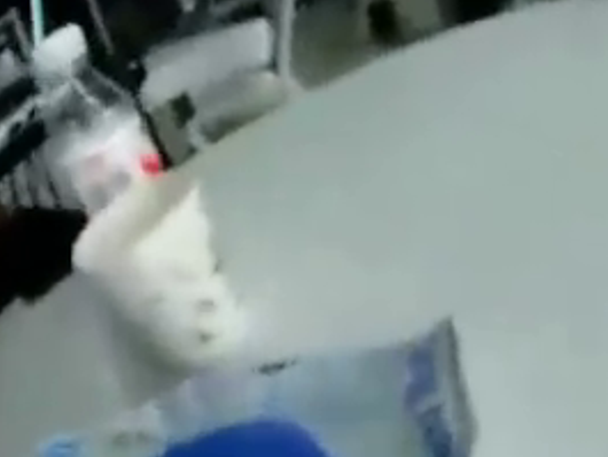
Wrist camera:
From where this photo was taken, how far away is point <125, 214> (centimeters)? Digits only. 24.2
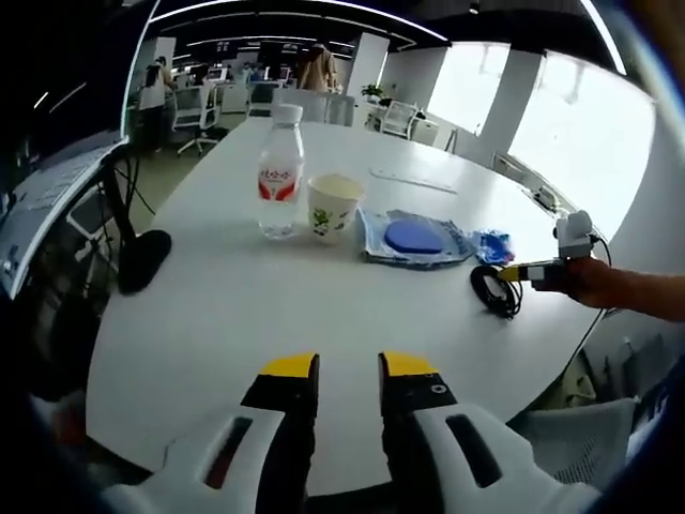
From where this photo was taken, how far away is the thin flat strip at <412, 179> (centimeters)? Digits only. 59.0
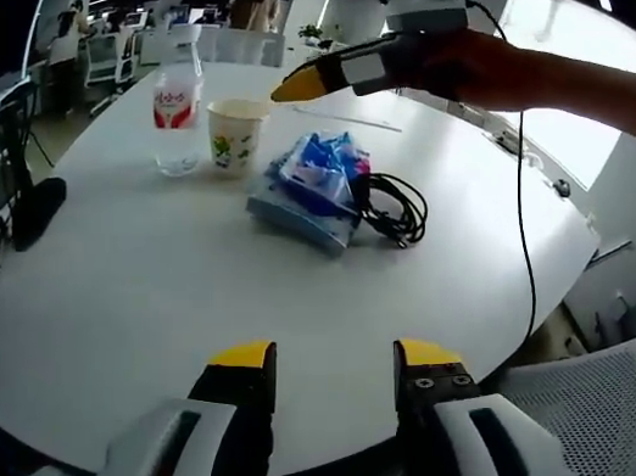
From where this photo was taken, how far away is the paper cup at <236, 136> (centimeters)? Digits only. 24.8
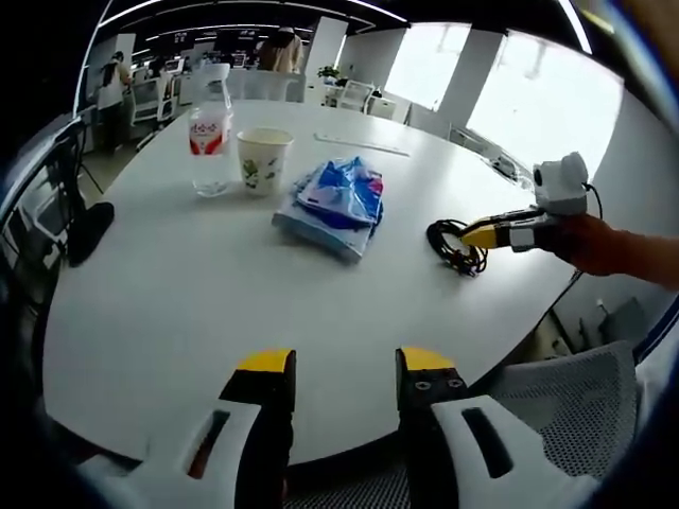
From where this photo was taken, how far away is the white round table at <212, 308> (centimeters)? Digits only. 15.9
